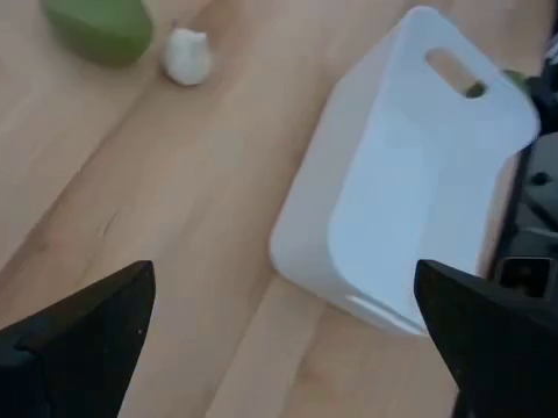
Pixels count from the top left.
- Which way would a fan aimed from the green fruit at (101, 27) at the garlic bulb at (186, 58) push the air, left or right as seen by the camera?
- right
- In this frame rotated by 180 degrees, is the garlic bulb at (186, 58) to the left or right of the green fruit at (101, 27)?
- left
